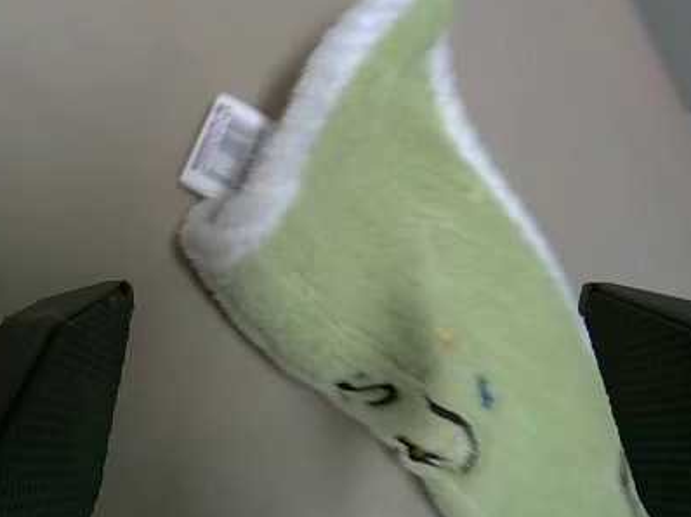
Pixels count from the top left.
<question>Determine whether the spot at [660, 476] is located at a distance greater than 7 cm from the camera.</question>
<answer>Yes.</answer>
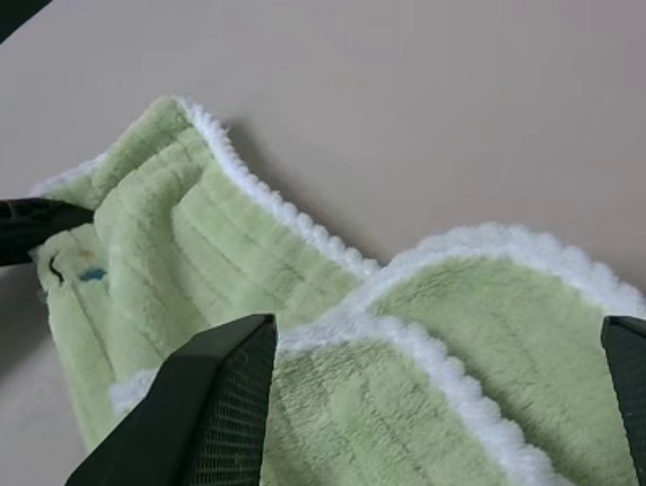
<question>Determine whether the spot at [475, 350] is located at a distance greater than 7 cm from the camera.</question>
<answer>Yes.</answer>
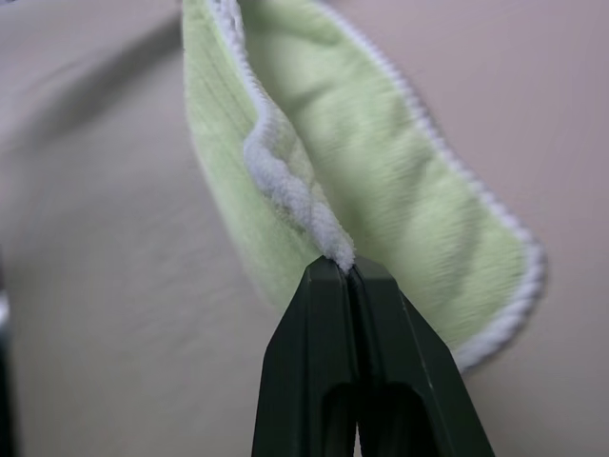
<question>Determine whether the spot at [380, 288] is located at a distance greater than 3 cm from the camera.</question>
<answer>Yes.</answer>
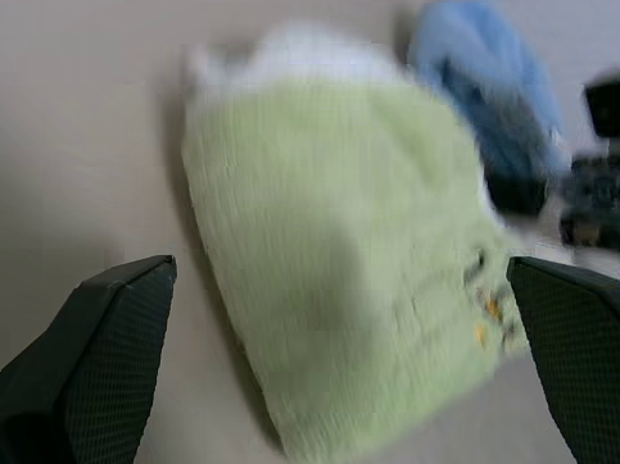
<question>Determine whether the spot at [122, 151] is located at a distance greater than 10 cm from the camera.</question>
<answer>Yes.</answer>
